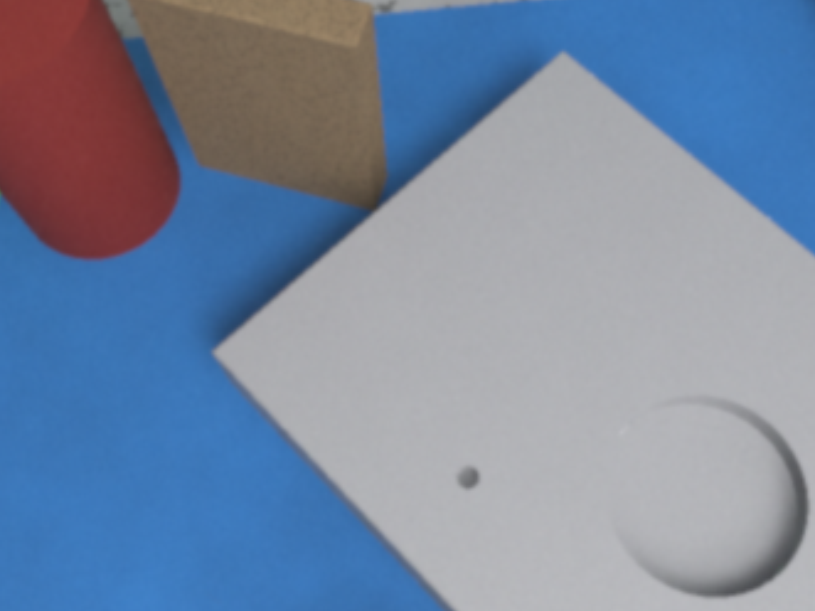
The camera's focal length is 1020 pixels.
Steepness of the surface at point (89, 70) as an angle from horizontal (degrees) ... 90 deg
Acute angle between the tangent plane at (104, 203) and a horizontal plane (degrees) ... 90 deg
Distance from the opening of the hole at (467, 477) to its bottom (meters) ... 0.005 metres
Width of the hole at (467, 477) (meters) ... 0.006 metres
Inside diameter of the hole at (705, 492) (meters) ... 0.048 metres
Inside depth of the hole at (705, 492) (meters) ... 0.008 metres
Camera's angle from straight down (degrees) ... 22 deg
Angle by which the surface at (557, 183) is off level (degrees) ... 0 deg
